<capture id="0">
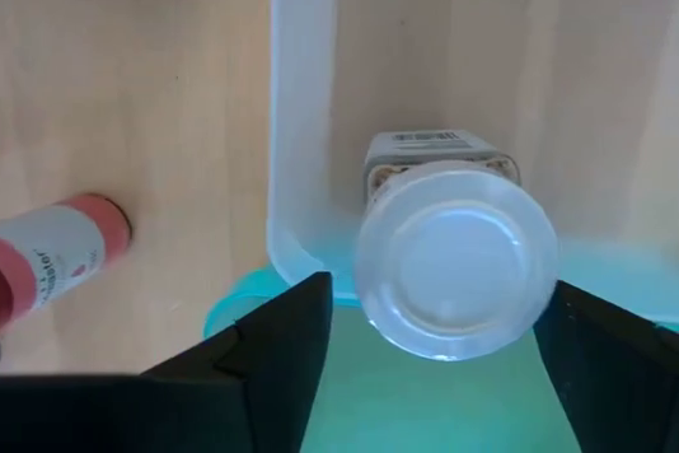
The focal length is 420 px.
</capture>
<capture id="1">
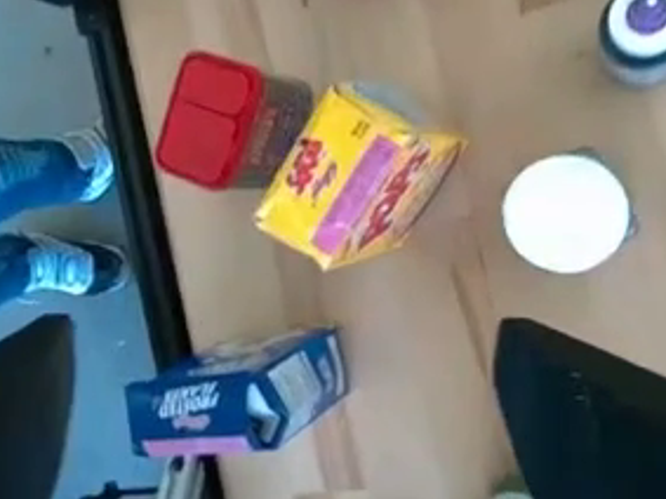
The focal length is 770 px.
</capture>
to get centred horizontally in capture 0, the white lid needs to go left.
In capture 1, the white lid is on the right.
